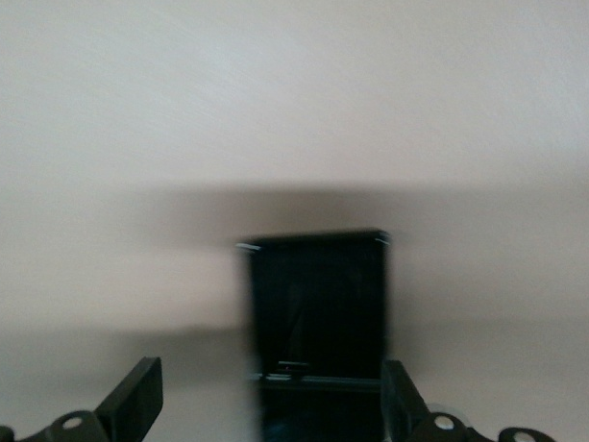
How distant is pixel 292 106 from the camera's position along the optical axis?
0.169 meters

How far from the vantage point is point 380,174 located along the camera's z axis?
0.586 ft

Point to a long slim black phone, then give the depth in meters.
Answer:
(316, 308), 0.169 meters

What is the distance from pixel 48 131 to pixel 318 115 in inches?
4.71

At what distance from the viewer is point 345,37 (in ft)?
0.542

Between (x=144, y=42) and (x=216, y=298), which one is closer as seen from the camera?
(x=144, y=42)

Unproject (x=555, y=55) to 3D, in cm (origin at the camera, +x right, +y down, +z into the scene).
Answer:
(12.2, -7.7, 17.3)

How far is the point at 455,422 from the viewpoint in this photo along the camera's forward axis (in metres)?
0.102

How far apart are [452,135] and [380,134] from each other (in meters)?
0.035

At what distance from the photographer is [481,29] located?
0.551ft

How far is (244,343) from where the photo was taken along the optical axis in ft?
0.623

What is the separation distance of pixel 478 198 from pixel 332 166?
0.075 metres

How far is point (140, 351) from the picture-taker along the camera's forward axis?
18.7cm

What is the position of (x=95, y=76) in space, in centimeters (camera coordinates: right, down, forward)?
(-8.6, -6.2, 16.0)

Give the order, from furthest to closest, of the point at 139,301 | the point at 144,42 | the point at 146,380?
the point at 139,301 > the point at 144,42 > the point at 146,380

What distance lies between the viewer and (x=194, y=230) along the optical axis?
177 millimetres

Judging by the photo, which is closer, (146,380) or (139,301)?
(146,380)

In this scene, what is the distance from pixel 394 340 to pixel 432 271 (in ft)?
0.138
